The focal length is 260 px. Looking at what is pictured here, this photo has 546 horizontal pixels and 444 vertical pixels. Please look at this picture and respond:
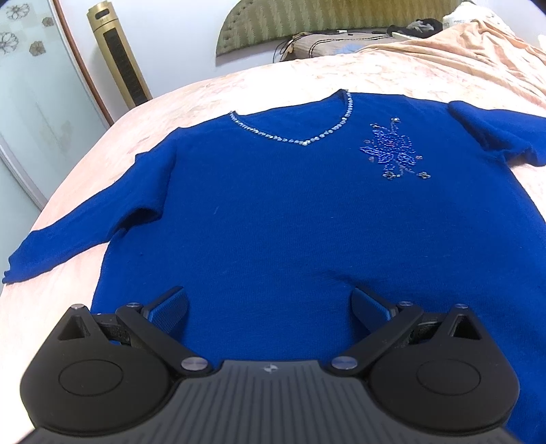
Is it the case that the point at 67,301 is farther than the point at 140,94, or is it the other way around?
the point at 140,94

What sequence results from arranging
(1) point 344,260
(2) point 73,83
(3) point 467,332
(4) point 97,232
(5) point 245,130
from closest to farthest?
(3) point 467,332 → (1) point 344,260 → (4) point 97,232 → (5) point 245,130 → (2) point 73,83

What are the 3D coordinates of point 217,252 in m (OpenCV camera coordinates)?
(-0.042, 0.020, 0.197)

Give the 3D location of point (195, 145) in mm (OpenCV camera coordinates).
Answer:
(-100, -108, 317)

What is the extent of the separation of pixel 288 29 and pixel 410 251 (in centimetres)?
144.3

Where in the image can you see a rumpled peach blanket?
(460, 51)

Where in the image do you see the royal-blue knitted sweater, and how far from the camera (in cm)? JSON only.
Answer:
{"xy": [290, 218], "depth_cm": 20.4}

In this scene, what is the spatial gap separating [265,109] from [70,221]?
35.1 centimetres

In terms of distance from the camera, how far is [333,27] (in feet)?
3.65

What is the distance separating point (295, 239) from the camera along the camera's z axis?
0.19 meters

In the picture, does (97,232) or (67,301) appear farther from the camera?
(97,232)

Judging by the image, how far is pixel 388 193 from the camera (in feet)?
0.65

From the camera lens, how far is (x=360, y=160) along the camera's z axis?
23.7 cm

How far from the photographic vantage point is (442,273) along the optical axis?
13.8 centimetres

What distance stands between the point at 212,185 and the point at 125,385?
227mm

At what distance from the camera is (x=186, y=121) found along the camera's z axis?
1.387ft

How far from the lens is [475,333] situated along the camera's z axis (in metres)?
0.07

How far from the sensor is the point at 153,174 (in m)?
0.29

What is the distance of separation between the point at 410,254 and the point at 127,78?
130.3 cm

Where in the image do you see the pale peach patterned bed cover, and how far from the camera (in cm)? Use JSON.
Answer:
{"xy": [191, 92], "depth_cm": 57.3}

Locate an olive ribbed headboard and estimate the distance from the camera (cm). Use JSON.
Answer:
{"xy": [307, 24], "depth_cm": 108.3}

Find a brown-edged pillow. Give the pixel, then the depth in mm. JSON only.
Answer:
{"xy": [324, 44], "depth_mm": 865}
